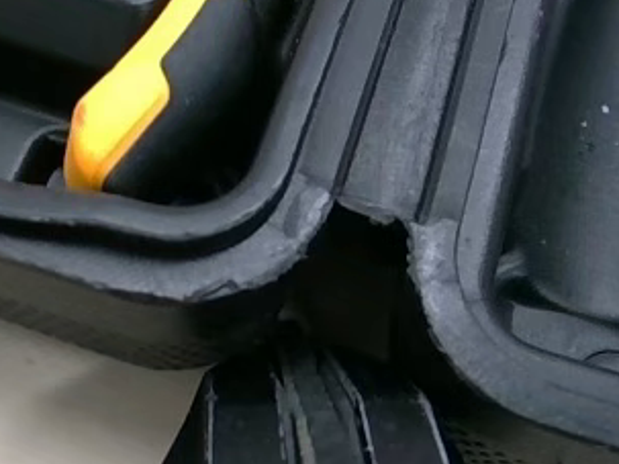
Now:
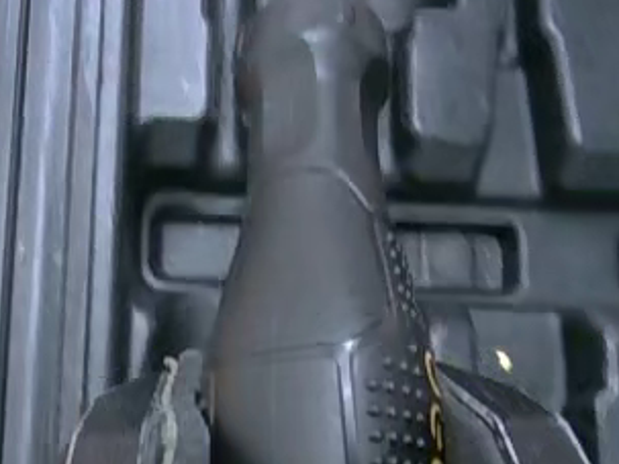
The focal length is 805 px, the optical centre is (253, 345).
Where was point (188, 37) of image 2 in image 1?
out of view
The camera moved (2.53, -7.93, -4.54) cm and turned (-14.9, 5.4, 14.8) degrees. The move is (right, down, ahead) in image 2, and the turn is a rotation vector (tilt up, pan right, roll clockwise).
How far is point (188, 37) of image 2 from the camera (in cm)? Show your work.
In image 1: out of view, so can't triangulate
Depth: about 13.3 cm
